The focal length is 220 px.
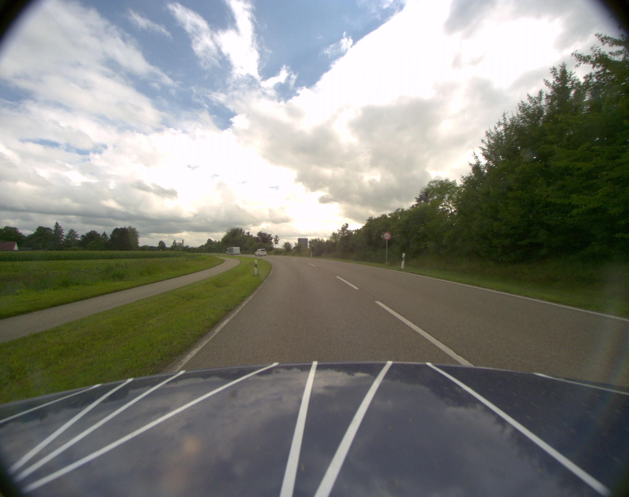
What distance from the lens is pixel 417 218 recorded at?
18212mm

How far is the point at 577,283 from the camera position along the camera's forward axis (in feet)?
25.1

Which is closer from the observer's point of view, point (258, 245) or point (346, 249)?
point (346, 249)

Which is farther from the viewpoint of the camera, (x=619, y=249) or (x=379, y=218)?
(x=379, y=218)

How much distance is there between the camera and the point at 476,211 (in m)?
11.8

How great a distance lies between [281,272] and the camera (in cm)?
1652

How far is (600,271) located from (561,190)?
3185 mm

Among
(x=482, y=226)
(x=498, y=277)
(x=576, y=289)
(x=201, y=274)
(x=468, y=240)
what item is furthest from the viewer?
(x=201, y=274)

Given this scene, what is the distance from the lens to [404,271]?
45.3 feet

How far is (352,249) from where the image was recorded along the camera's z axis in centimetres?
3153

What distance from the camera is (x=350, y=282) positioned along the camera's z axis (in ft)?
34.2

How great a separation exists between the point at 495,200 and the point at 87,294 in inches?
722

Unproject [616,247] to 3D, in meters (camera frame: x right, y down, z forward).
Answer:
(11.37, -0.13, 8.36)

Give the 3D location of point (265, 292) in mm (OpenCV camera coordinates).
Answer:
(-2045, 1698, 8974)

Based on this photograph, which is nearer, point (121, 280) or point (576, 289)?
point (576, 289)

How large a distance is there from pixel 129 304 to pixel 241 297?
406 cm

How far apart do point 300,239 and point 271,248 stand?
33.6 ft

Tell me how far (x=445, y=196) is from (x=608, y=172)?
979 centimetres

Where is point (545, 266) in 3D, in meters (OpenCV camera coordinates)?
(10.20, 0.69, 9.80)

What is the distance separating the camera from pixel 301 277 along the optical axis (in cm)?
1324

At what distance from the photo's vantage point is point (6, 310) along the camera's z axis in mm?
6912

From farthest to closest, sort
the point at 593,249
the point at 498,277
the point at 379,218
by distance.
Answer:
the point at 379,218, the point at 498,277, the point at 593,249

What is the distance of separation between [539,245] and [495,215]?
2.84m
